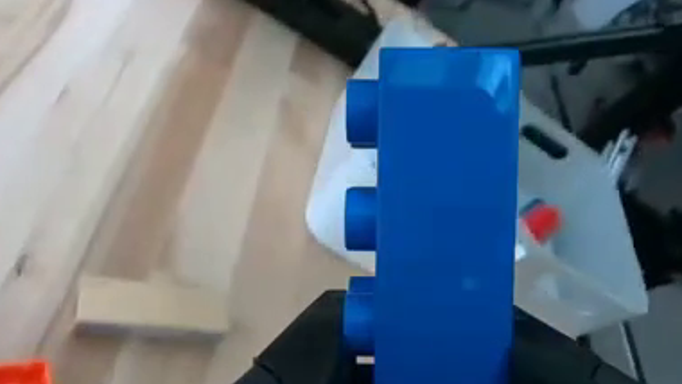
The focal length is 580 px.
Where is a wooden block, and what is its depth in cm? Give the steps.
Pixel: (157, 307)
Opposite edges: (77, 300), (224, 310)
Apparent size = sqrt((224 - 77)**2 + (310 - 300)**2) = 147 px
Real size ~ 7.2 cm
Distance from the camera = focal length * real size / apparent size = 580 * 7.2 / 147 = 28.4 cm
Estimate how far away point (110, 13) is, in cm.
40.9
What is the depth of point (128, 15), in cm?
41.9
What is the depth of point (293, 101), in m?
0.47
